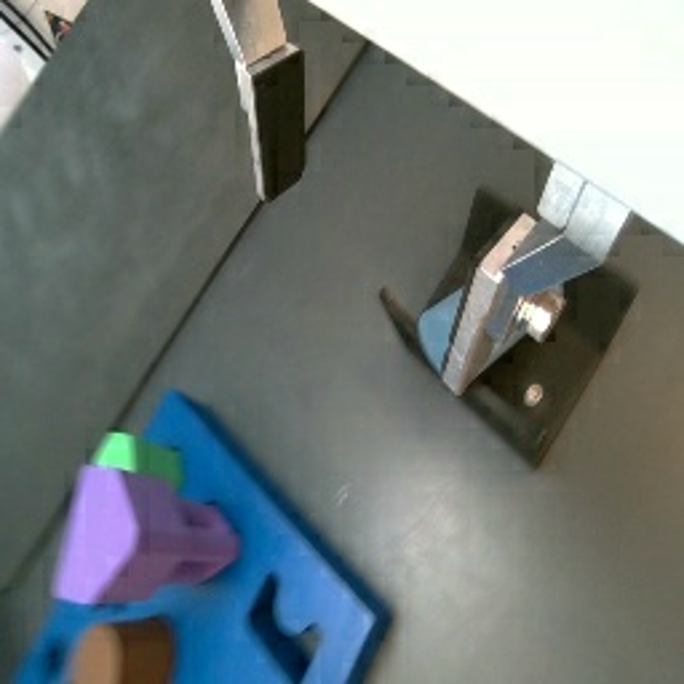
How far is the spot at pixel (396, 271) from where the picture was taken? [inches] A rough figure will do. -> 15 in.
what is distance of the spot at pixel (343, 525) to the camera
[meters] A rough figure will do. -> 0.33 m.
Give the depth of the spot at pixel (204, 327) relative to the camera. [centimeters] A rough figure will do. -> 44 cm.
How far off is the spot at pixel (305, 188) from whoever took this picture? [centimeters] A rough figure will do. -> 44 cm.
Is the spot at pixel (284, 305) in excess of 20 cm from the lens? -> Yes.
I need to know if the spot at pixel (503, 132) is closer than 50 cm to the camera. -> Yes.
